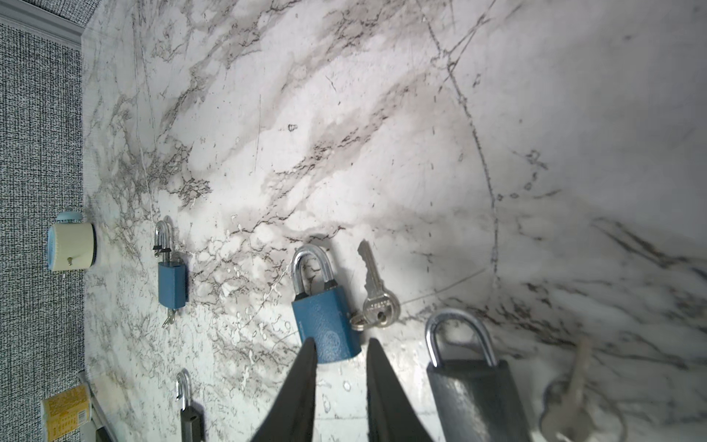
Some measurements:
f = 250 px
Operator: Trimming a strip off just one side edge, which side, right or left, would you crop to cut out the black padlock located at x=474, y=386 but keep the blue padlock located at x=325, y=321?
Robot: right
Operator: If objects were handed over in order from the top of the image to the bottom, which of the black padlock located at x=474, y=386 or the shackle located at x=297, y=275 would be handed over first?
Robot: the shackle
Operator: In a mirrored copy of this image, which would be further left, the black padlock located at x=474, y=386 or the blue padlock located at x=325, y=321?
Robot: the black padlock
